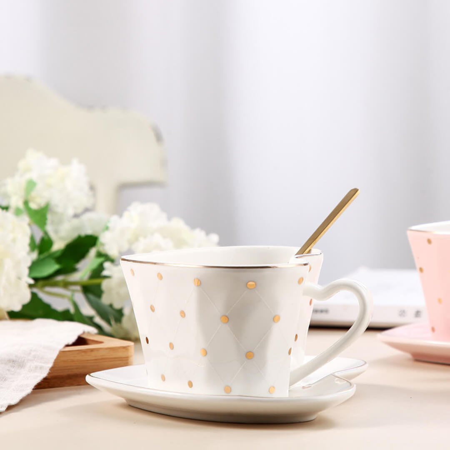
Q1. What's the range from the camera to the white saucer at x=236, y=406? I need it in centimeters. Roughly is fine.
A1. 49cm from the camera.

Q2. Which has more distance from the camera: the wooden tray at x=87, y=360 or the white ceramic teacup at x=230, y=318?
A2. The more distant is the wooden tray.

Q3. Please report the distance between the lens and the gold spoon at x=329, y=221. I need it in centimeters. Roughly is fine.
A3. Maybe 56cm.

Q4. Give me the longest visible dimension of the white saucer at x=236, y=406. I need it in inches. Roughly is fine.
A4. I make the white saucer at x=236, y=406 about 5in.

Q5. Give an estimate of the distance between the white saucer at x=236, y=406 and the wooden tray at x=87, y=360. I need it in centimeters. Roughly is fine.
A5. approx 15cm

